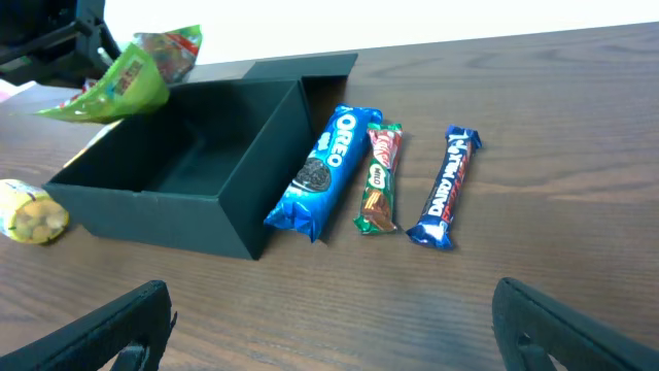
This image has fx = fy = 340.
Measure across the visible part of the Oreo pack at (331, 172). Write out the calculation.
Physical size ~ 4.2 cm
Opposite edges: (307, 158), (347, 181)
Size in the image = sqrt((347 - 307)**2 + (181 - 158)**2) = 46 px
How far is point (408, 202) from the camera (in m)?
0.31
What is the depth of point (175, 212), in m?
0.27
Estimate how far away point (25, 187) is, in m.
0.36
